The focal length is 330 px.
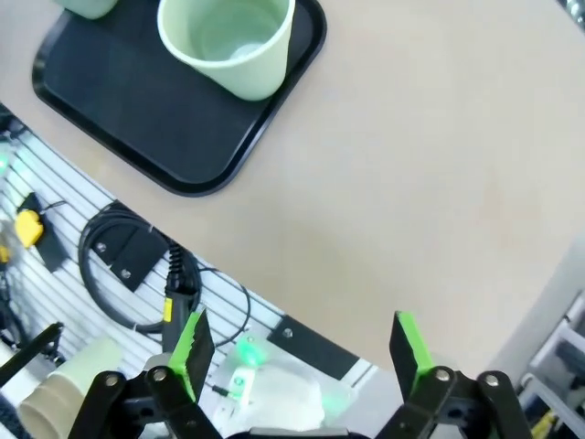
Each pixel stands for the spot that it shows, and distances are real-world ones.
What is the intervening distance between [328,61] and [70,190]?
0.477 meters

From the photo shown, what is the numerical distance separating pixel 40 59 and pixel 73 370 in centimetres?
45.8

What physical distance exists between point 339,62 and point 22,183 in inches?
23.95

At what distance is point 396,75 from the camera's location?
323 mm

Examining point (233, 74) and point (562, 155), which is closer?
point (233, 74)

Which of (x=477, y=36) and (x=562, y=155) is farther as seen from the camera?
(x=562, y=155)

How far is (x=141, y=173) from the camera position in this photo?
0.342 metres

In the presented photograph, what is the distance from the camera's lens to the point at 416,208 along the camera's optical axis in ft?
1.148

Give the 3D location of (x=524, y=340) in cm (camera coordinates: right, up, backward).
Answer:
(107.7, -51.3, -122.9)

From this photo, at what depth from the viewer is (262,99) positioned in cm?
32.7

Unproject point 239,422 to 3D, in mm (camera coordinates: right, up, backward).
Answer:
(-77, -271, -413)

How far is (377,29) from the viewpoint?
12.32 inches

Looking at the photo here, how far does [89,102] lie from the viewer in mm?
325

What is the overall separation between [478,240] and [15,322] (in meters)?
0.848

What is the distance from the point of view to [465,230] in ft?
1.163

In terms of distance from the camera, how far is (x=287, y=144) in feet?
1.109

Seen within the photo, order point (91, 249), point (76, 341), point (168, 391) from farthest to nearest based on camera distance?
point (76, 341) → point (91, 249) → point (168, 391)

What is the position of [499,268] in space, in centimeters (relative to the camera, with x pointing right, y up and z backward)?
(26.0, -4.7, -36.3)

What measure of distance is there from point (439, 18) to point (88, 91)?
429 millimetres

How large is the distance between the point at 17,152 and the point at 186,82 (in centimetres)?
45.1

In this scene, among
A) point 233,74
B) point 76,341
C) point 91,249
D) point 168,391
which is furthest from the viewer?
point 76,341

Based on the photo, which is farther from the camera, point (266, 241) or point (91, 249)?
point (91, 249)

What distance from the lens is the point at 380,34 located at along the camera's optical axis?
314 mm
